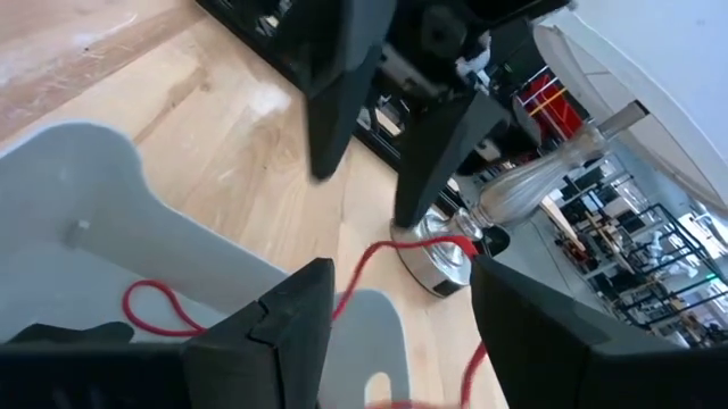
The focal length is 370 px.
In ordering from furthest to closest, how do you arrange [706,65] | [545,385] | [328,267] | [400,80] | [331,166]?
[706,65] > [400,80] > [331,166] > [328,267] > [545,385]

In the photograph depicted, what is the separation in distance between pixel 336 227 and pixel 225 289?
17.7 centimetres

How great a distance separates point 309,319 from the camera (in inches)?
3.06

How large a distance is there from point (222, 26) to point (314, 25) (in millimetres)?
370

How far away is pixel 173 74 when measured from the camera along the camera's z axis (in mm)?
331

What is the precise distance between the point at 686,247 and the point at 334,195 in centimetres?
435.6

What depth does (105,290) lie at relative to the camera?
18.7 cm

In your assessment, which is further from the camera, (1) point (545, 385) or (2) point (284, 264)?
(2) point (284, 264)

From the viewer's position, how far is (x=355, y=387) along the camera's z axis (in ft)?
0.696

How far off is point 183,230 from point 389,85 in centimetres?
12.6

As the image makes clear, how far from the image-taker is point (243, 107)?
0.383m

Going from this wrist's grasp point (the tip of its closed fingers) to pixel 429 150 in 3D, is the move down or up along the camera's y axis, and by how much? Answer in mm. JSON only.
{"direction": "up", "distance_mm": 43}

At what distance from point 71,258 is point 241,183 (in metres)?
0.146

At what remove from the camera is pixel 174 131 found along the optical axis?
11.49 inches

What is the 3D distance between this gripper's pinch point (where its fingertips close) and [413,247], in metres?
0.318

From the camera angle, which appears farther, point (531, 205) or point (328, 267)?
point (531, 205)

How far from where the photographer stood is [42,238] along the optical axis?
0.167 metres

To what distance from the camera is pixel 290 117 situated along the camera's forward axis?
0.443 metres

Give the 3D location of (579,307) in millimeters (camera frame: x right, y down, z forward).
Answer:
(40, 19, 69)

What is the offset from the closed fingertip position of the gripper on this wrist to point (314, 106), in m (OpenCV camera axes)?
(-0.030, -0.056, 0.028)

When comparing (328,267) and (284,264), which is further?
(284,264)

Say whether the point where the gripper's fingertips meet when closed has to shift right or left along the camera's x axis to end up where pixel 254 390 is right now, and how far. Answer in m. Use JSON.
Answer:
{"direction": "left", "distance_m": 0.026}

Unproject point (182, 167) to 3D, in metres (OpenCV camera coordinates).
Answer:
(-0.138, -0.030, 0.276)

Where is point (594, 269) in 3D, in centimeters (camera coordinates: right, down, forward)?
(238.2, 65.1, 379.8)

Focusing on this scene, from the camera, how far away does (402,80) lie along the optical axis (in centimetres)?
17.7

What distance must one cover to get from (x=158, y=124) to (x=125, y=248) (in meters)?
0.131

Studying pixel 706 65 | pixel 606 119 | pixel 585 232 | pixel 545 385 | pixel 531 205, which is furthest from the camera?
pixel 585 232
